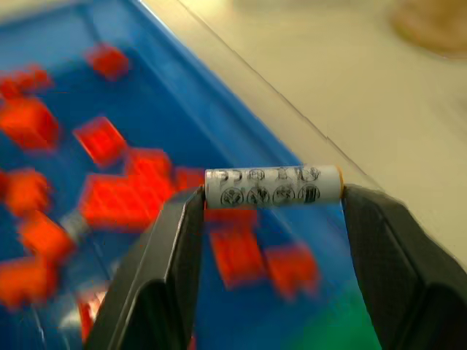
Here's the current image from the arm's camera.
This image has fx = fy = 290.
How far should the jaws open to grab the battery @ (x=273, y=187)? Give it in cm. The span of the battery @ (x=273, y=187) from edge to edge is 1.3cm.
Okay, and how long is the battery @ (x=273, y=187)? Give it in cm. The real-world length of the battery @ (x=273, y=187) comes to approximately 4.7cm.
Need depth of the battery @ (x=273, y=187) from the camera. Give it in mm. Measured from the camera, the battery @ (x=273, y=187) is 98mm away.
